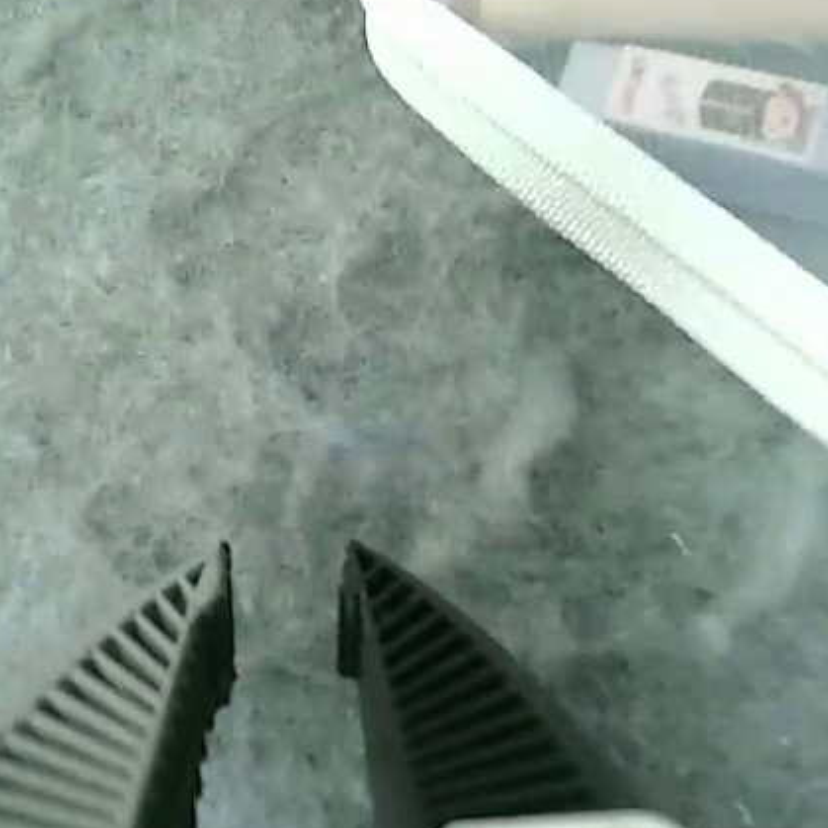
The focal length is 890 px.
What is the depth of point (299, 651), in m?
0.151
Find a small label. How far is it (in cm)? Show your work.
Location: (668, 93)
Endpoints: (615, 83), (818, 124)
Size in the image = sqrt((818 - 615)^2 + (124 - 83)^2) = 207 px
Physical size: about 3.4 cm
Depth = focal length * physical size / size in the image = 890 * 3.4 / 207 = 14.6 cm
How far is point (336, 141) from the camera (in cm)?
17.0
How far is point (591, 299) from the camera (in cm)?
16.3
